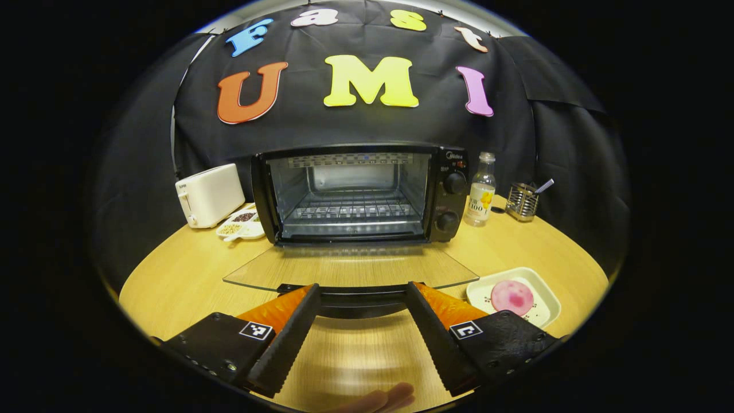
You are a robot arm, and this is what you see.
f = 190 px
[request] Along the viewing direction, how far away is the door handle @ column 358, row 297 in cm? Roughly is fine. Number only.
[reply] 14
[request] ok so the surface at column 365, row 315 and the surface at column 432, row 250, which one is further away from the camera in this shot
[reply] surface at column 432, row 250
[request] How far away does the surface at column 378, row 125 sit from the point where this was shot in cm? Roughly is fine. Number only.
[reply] 52
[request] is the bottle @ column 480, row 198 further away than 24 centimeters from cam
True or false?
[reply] True.
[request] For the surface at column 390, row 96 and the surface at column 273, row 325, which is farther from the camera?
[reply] surface at column 390, row 96
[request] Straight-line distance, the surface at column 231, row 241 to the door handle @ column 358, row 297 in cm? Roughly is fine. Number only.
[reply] 33
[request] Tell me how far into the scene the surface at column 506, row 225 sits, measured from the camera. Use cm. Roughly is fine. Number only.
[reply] 35
